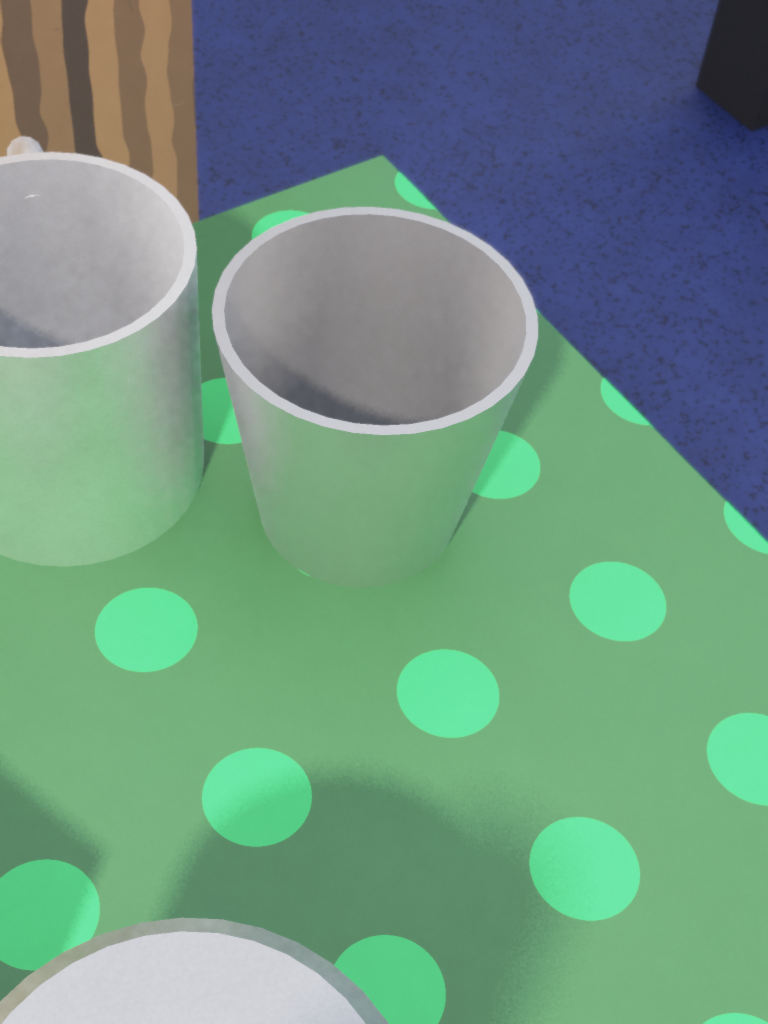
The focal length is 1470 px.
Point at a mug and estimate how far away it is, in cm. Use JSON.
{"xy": [106, 397], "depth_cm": 36.2}
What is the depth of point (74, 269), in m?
0.421
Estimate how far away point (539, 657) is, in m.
0.401
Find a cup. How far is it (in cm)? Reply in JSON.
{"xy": [371, 359], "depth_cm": 42.4}
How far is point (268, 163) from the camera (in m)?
1.908
